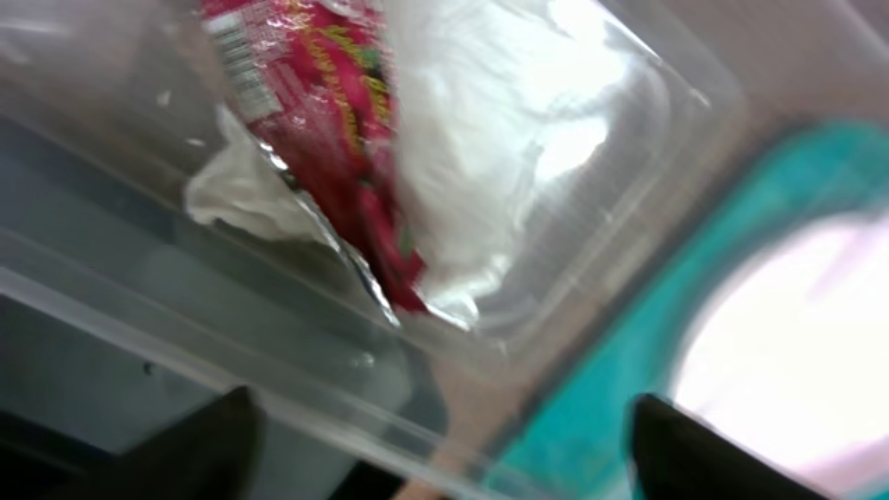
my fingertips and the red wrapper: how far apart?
120 mm
